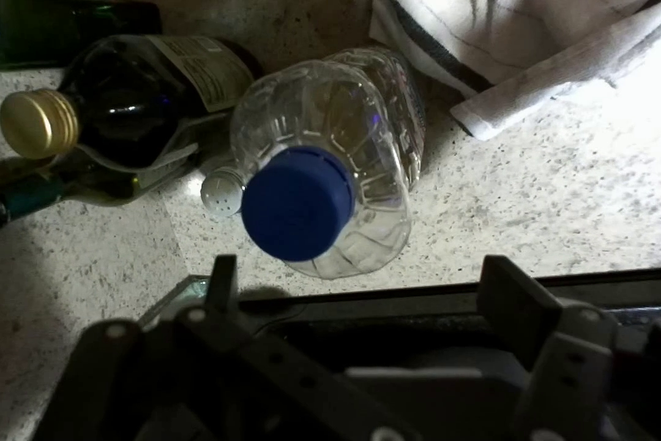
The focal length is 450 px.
Input: Is the blue cap near (297, 198) more than 30 mm in width? Write 1 for yes and 0 for no.
Output: 1
Input: Depth reading at the blue cap near (297, 198) (mm)? Roughly is fine.
Output: 162
